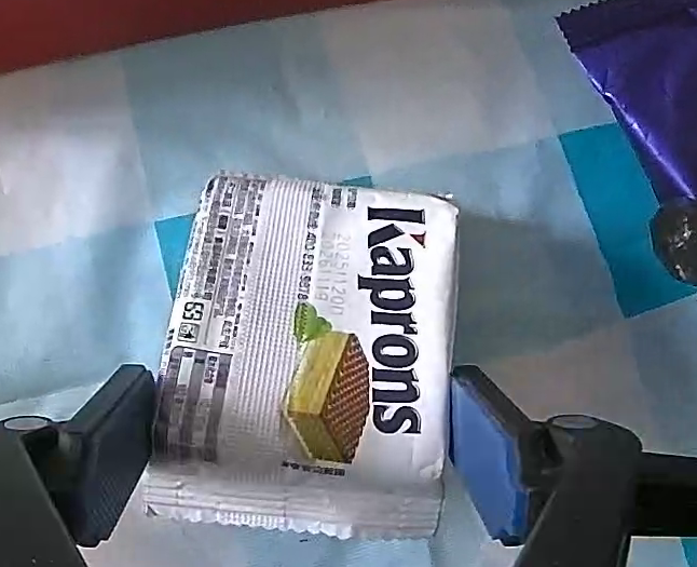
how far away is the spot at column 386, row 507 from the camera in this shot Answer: 14.4 cm
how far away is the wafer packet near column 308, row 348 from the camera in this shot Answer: 15.2 cm
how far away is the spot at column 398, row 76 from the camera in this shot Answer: 21.5 cm
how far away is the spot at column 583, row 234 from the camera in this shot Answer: 21.5 cm
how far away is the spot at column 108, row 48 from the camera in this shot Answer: 19.8 cm
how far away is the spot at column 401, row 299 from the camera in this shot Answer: 15.8 cm
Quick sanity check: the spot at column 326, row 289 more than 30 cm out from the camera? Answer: No
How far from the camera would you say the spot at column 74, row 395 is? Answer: 17.8 cm
